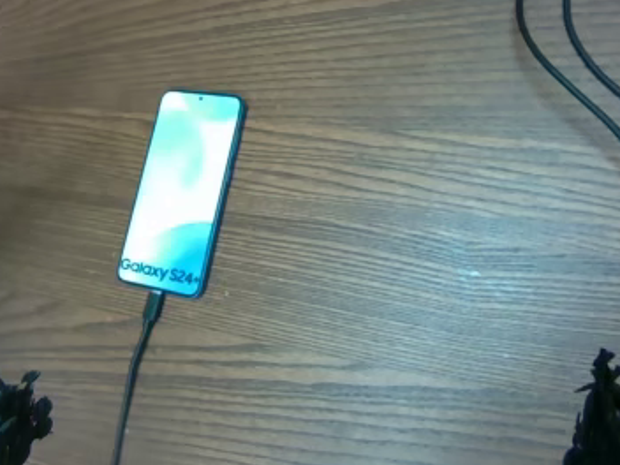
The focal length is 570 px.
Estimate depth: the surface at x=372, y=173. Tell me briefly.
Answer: 41 cm, roughly.
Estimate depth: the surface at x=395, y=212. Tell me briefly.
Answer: 40 cm, roughly.
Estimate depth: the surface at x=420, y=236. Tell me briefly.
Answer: 39 cm, roughly.
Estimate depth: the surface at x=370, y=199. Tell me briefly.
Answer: 40 cm, roughly.
